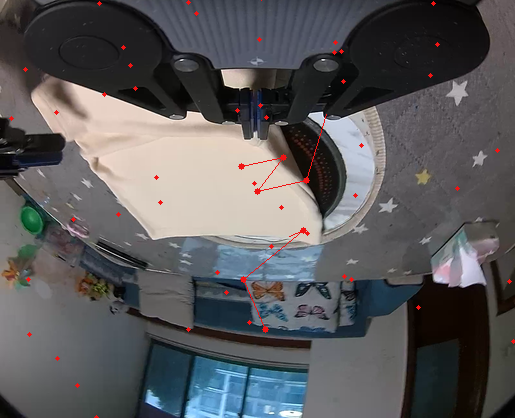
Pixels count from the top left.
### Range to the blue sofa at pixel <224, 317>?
67.5 inches

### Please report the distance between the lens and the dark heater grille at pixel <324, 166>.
9.2 inches

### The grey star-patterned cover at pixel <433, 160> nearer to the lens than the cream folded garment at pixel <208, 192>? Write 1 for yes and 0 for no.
1

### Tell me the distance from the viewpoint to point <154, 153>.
9.5 inches

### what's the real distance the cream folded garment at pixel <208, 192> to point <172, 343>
116.8 inches

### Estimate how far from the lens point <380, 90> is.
2.9 inches

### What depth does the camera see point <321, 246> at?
14.3 inches

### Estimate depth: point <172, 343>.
93.4 inches

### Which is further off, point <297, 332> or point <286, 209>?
point <297, 332>

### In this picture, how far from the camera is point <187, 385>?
81.3 inches

